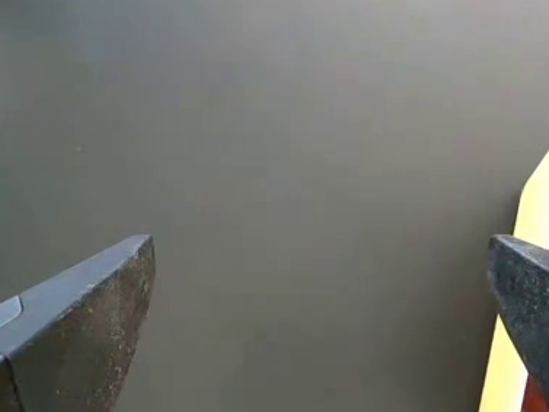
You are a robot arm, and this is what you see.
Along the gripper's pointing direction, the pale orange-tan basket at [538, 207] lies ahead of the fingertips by 11.1 cm.
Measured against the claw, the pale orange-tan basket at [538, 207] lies right.
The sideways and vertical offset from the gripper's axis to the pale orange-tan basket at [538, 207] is 10.8 cm right and 3.4 cm down.
